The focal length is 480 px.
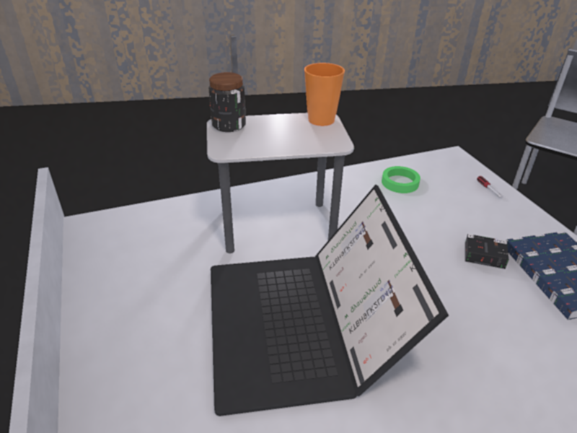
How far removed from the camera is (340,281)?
929 millimetres

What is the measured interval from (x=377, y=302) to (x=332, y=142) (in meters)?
0.341

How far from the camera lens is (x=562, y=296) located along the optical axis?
940mm

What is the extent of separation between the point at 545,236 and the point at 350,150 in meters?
0.516

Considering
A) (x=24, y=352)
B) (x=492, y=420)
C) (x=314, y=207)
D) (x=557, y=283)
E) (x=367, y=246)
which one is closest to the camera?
(x=24, y=352)

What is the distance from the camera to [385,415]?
0.759m

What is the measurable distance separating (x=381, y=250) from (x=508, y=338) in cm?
29.4

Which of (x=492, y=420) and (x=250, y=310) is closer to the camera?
(x=492, y=420)

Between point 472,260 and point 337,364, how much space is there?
42.3 cm

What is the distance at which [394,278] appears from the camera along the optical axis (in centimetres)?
79.9

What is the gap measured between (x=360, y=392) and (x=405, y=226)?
489mm

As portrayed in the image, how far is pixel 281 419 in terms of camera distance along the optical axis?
29.57 inches

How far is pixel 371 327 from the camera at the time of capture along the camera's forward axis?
802 mm

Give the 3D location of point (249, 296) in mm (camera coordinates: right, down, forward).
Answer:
(-76, 159, 944)

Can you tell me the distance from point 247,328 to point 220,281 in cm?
13.7

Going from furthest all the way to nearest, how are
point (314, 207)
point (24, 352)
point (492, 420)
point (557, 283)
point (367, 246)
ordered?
1. point (314, 207)
2. point (557, 283)
3. point (367, 246)
4. point (492, 420)
5. point (24, 352)

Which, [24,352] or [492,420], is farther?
[492,420]

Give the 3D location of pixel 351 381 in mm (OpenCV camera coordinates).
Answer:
(105, 274, 794)

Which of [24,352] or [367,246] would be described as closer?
[24,352]

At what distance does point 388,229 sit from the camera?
2.832 ft

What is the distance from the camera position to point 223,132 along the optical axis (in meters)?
1.000

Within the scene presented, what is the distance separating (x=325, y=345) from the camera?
0.851m

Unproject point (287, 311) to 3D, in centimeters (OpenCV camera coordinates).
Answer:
(-0.2, 18.2, 91.5)
